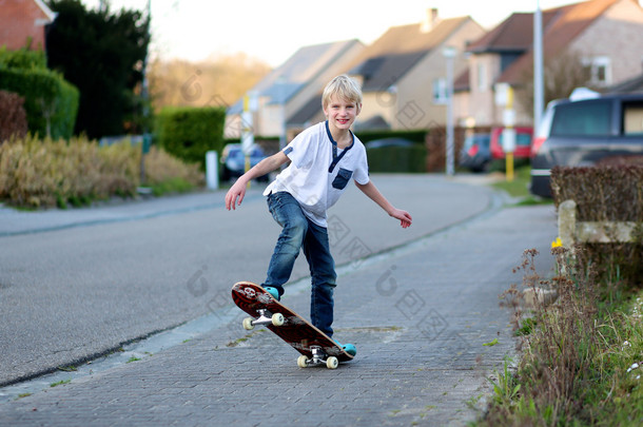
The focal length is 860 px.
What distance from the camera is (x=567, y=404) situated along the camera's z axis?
367cm

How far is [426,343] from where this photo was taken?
5750mm

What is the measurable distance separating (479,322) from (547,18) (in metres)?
51.3

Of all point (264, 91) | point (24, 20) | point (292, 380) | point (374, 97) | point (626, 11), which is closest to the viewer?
point (292, 380)

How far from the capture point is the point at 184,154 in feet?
87.0

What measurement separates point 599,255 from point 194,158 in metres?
20.2

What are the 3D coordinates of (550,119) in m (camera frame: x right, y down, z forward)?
(3.79, -1.55, 14.13)

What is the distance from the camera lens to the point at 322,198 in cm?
499

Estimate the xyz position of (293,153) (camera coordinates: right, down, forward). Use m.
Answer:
(-0.16, -0.35, 4.91)

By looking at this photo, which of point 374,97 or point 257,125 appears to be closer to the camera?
point 374,97

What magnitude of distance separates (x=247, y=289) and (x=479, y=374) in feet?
4.52

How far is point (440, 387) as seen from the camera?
4.49m

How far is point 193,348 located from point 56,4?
2526 centimetres

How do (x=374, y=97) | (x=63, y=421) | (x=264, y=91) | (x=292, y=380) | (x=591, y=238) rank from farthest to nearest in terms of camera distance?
1. (x=264, y=91)
2. (x=374, y=97)
3. (x=591, y=238)
4. (x=292, y=380)
5. (x=63, y=421)

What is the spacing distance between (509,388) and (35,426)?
2.25 meters

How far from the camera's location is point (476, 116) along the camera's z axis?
174 ft

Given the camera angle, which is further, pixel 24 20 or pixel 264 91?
pixel 264 91

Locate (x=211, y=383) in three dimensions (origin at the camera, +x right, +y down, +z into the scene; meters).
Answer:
(-0.62, 0.95, 4.79)

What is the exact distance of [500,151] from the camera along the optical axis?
38000mm

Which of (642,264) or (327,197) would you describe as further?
(642,264)

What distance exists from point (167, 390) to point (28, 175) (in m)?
12.9

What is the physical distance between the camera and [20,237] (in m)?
12.7

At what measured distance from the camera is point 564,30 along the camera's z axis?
161ft
